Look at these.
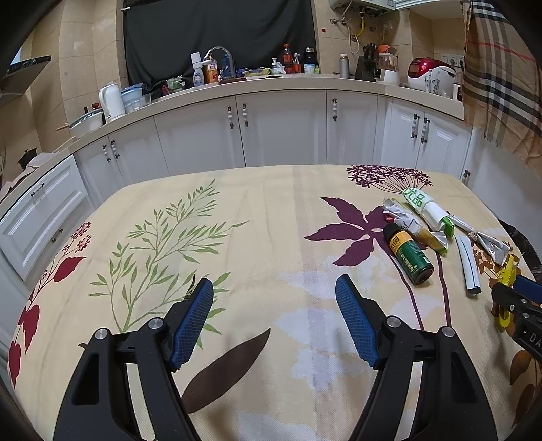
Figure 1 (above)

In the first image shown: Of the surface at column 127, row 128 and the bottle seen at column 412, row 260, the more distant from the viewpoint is the surface at column 127, row 128.
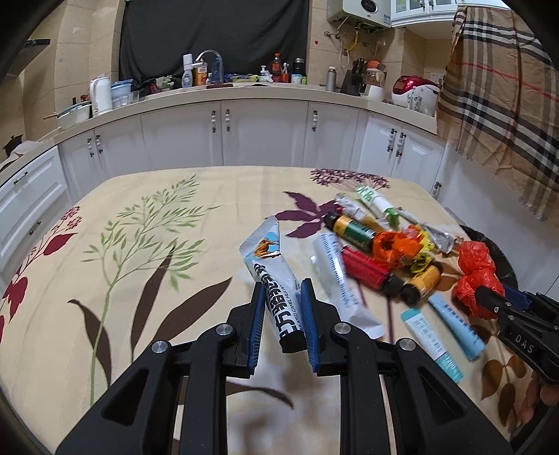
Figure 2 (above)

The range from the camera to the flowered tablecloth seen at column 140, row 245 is 21.9 centimetres.
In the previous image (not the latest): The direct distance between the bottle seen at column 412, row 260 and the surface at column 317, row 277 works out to 8.8 centimetres.
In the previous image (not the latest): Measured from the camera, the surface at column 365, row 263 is 18.0 centimetres away.
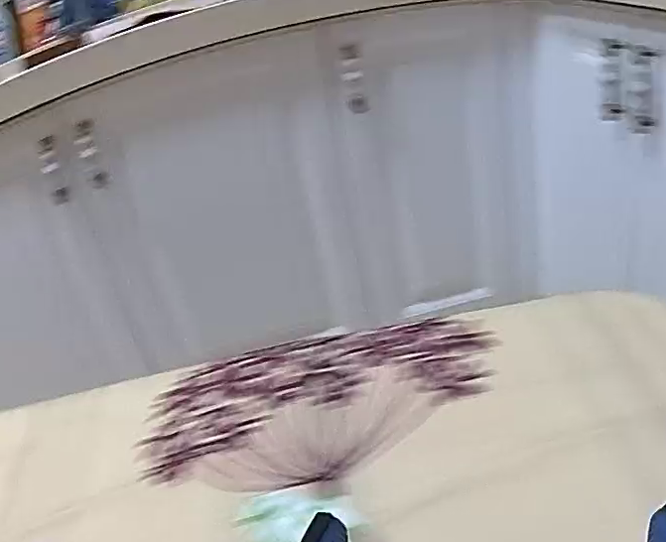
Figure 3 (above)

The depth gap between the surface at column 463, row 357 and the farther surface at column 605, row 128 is 52.9 centimetres.
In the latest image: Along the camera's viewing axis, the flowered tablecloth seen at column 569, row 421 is 22.4 centimetres out.
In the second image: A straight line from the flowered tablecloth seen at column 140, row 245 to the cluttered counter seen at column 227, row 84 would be 104.1 centimetres long.
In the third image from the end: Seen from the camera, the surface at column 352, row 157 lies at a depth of 107.5 centimetres.
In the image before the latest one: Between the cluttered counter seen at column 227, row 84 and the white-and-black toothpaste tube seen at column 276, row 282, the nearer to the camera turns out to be the white-and-black toothpaste tube.
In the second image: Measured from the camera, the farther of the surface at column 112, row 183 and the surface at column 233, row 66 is the surface at column 233, row 66.
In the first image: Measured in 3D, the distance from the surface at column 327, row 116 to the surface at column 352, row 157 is 29.0 centimetres.
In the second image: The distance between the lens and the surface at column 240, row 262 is 21.3 centimetres.
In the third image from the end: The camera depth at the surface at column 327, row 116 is 91.7 centimetres.
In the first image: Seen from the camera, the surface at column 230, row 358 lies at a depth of 12.4 centimetres.
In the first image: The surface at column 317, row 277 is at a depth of 17.5 centimetres.
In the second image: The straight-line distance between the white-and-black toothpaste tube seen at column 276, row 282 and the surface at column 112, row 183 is 48.6 centimetres.
